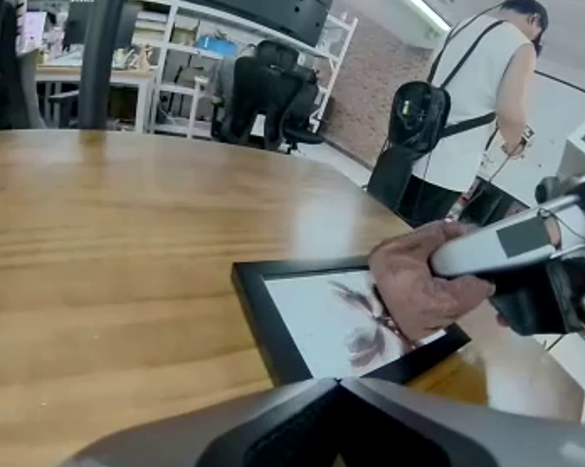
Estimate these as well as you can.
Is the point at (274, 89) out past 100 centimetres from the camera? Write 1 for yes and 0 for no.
1
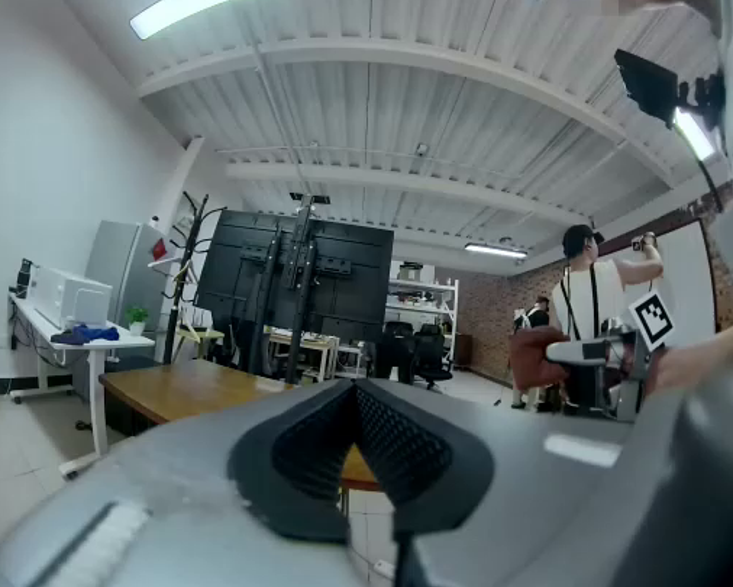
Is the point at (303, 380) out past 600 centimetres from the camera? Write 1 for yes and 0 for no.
0
